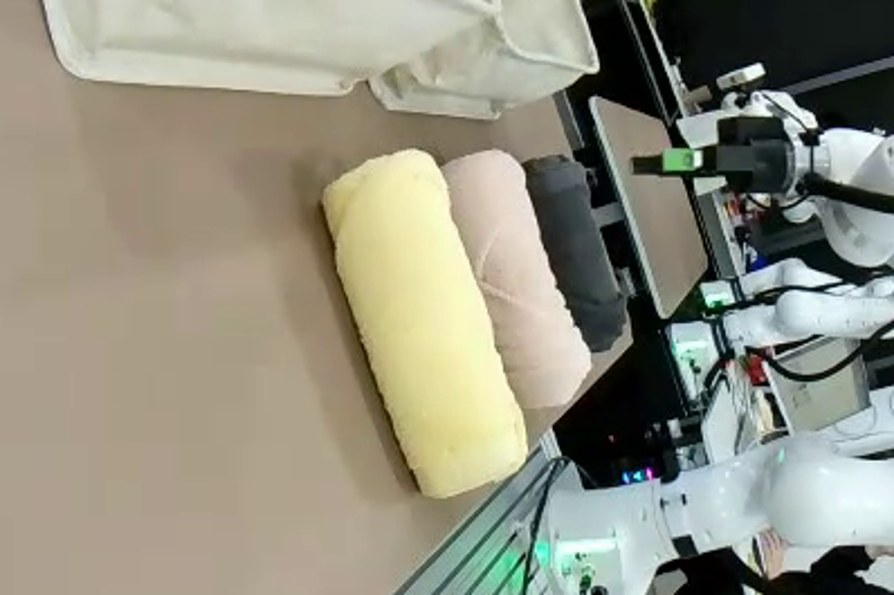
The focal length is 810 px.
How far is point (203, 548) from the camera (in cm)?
34.0
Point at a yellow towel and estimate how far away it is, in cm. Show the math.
Pixel: (414, 297)
Edges: (370, 163), (478, 487)
Size in the image = sqrt((478 - 370)**2 + (487 - 163)**2) = 342 px
Physical size ~ 20.8 cm
Distance = focal length * physical size / size in the image = 810 * 20.8 / 342 = 49.3 cm
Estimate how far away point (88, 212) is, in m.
0.32
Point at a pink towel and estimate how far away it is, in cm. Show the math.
Pixel: (540, 342)
Edges: (477, 153), (561, 404)
Size in the image = sqrt((561 - 477)**2 + (404 - 153)**2) = 265 px
Physical size ~ 21.7 cm
Distance = focal length * physical size / size in the image = 810 * 21.7 / 265 = 66.3 cm
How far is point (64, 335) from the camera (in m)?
0.29
